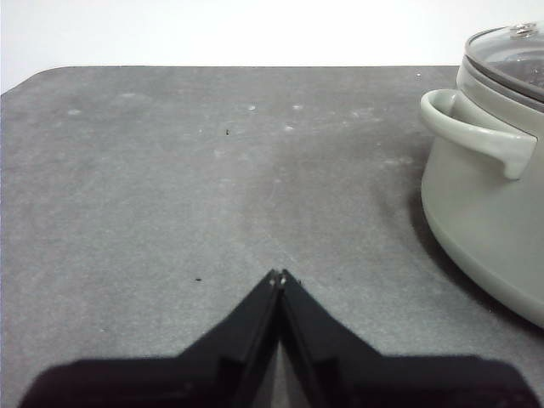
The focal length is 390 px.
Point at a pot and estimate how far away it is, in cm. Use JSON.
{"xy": [482, 184], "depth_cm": 22.5}
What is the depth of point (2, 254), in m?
0.294
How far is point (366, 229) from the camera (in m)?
0.325
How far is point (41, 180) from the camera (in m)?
0.381
